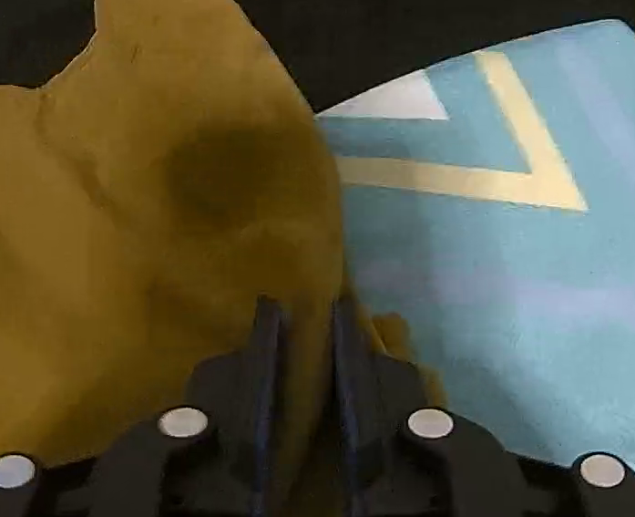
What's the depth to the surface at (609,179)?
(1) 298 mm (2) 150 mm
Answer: 2
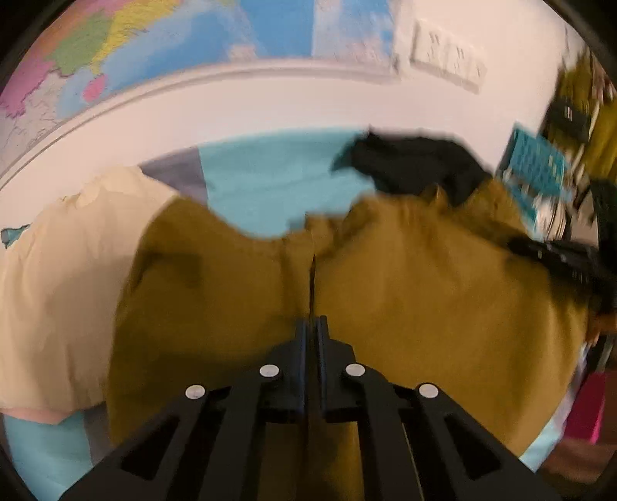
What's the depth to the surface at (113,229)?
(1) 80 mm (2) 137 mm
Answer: 2
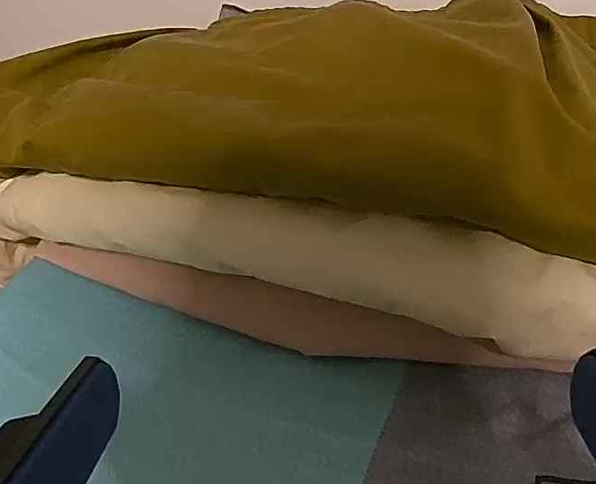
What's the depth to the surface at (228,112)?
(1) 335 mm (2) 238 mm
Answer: 2
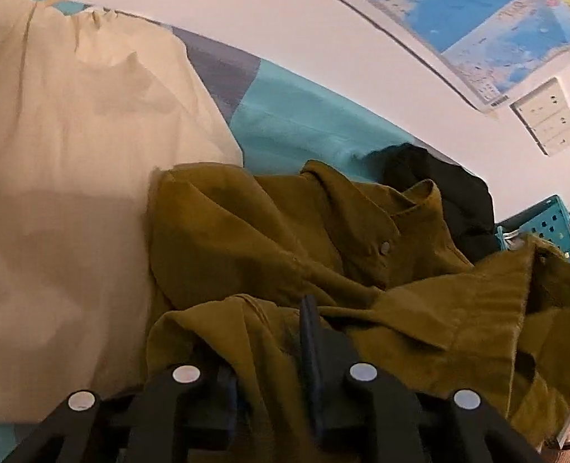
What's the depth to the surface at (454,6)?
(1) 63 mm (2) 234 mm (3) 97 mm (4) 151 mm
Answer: 2
